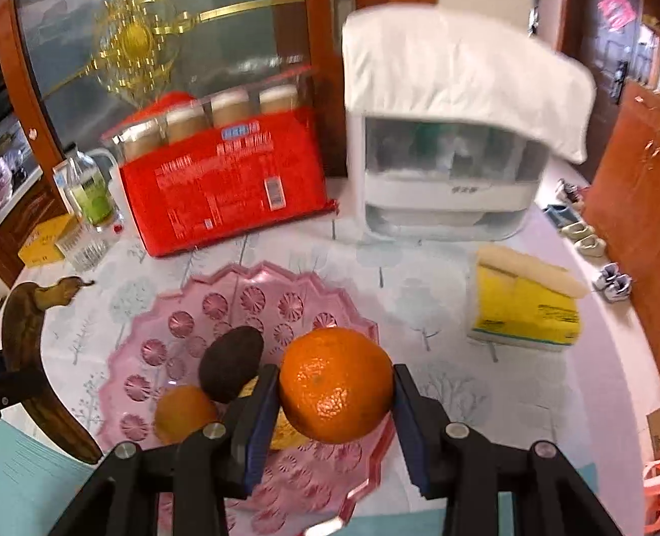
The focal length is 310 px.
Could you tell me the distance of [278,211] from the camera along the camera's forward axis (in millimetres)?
422

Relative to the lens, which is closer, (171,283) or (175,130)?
(175,130)

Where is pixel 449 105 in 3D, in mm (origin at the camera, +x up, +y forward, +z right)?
(152, 240, 108)

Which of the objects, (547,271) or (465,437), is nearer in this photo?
(465,437)

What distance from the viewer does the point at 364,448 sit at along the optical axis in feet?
0.653

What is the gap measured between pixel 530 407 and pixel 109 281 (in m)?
0.607

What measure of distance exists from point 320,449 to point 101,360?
312 mm

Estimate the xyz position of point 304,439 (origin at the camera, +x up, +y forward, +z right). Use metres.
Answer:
(-0.137, 0.220, -0.021)

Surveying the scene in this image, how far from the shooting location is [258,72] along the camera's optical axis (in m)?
0.437

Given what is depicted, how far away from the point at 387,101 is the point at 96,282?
0.503 meters

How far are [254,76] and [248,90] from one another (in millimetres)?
116

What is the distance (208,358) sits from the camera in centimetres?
25.8

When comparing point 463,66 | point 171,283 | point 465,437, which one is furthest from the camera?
point 171,283

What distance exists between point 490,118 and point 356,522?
38.6cm

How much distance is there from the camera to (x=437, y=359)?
11.77 inches

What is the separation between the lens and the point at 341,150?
19.36 inches

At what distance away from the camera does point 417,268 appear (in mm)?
383

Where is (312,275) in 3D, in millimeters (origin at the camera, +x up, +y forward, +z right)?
(-7, 295, -16)

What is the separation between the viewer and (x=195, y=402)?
217 mm

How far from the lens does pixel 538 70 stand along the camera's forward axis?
0.220m

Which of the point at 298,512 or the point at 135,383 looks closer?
the point at 298,512

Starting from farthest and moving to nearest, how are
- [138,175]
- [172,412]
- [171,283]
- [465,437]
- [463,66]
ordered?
[171,283] > [138,175] > [463,66] > [172,412] > [465,437]

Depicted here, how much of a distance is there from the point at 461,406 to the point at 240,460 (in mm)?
264
